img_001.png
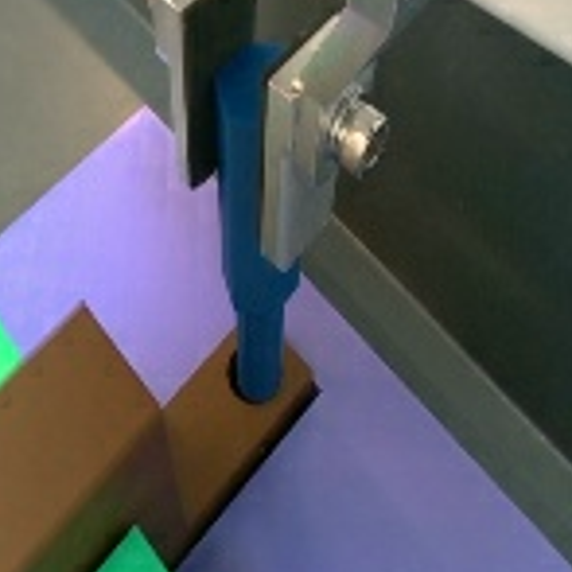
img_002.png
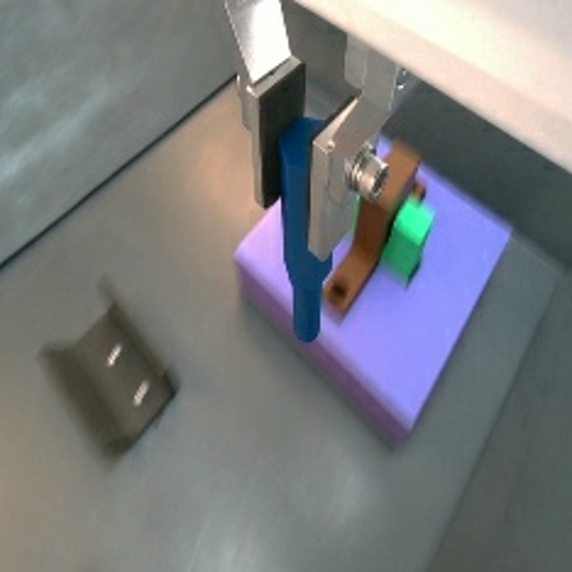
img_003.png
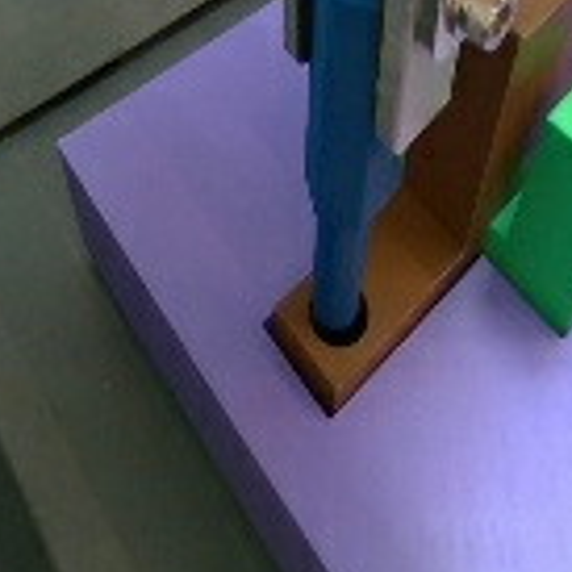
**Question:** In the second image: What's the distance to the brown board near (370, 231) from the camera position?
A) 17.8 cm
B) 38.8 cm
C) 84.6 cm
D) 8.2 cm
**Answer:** B

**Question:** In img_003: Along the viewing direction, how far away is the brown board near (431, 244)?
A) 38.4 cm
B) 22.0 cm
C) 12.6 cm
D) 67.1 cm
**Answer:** B

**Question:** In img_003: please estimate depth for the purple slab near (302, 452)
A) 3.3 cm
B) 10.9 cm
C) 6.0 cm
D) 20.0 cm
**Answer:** D

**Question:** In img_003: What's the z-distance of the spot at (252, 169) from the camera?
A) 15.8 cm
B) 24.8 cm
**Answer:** B

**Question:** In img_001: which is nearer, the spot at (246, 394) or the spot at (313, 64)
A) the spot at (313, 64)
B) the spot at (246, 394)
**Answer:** A

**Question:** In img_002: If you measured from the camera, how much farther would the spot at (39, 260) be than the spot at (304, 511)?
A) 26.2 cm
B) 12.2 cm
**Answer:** B

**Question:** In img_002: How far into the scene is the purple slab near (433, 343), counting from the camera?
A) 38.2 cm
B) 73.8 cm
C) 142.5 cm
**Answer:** A

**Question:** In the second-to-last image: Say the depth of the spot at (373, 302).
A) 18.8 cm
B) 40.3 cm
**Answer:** B

